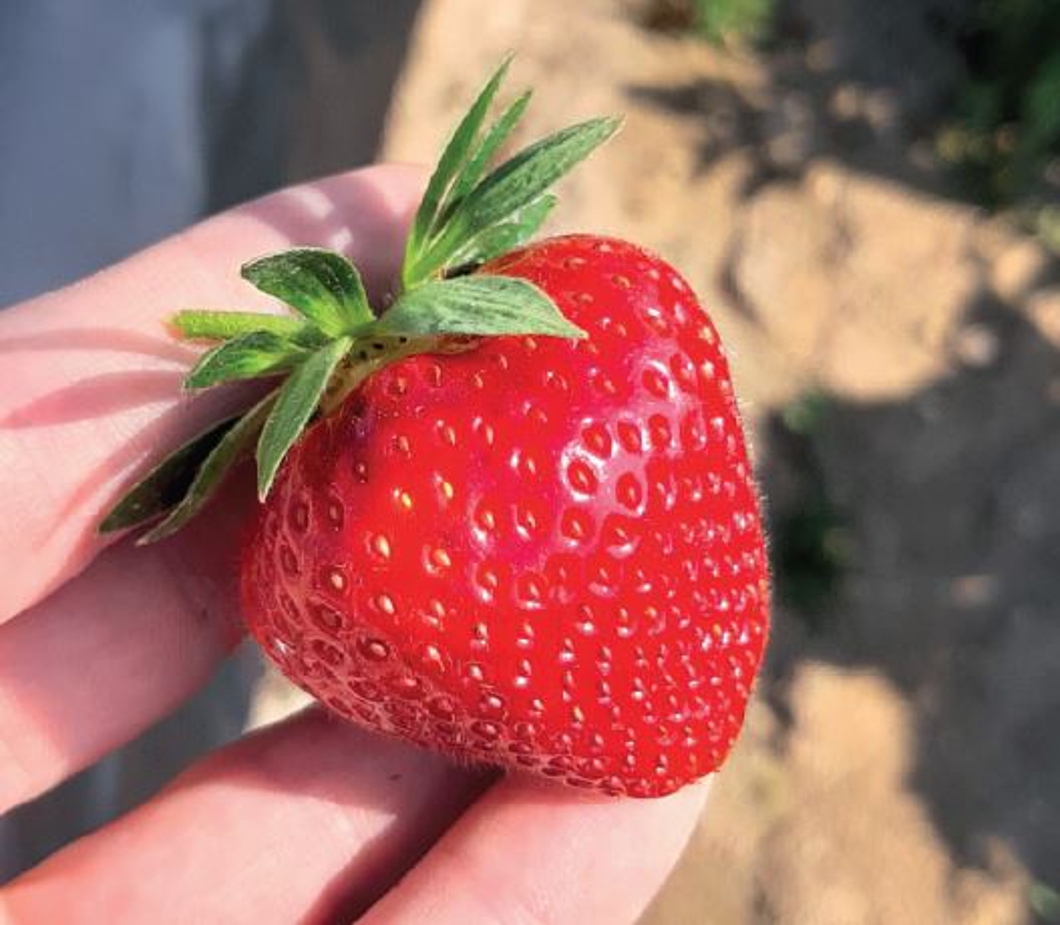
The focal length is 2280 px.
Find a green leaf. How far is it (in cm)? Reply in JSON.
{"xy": [451, 165], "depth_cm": 20.1}
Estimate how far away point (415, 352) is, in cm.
19.9
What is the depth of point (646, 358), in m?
0.20
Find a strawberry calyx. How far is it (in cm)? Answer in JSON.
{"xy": [361, 326], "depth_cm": 19.8}
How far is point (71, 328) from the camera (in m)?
0.22
